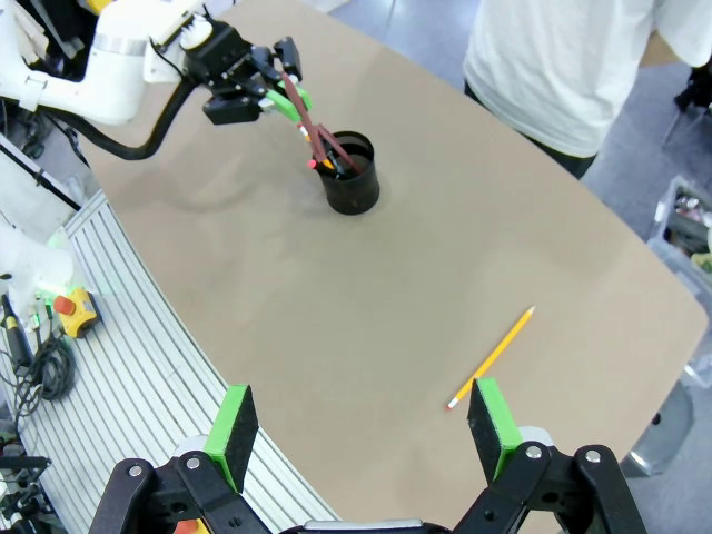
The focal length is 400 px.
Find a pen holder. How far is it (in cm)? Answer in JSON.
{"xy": [352, 194], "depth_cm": 53.8}
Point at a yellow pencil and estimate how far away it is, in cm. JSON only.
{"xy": [525, 317], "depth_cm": 51.5}
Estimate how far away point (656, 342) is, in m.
0.478
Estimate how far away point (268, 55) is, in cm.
40.3
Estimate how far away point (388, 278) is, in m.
0.560
